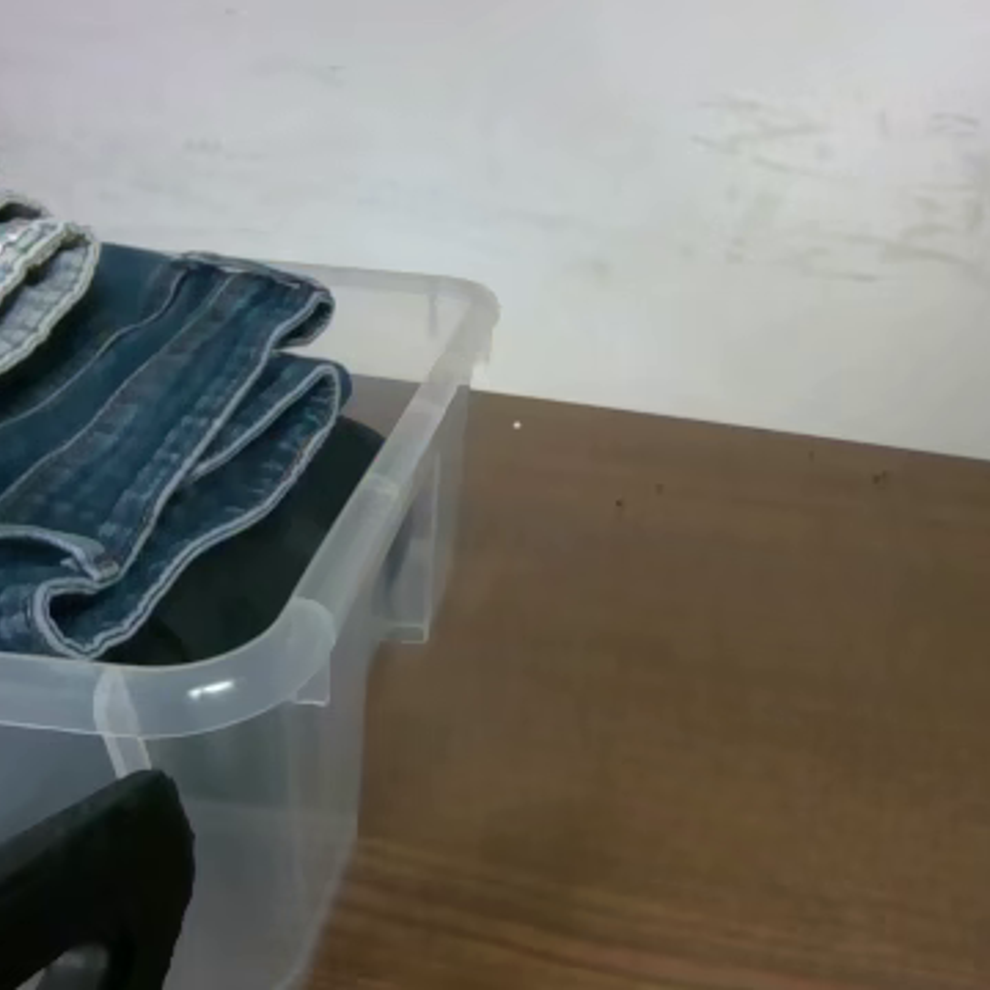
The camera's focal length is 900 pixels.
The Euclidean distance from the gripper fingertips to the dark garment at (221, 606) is 19.2 centimeters.
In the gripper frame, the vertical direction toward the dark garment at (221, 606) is down.
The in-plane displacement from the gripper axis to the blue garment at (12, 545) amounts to 15.4 centimeters left and 3.5 centimeters down.
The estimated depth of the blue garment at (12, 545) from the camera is 22.5 centimeters.
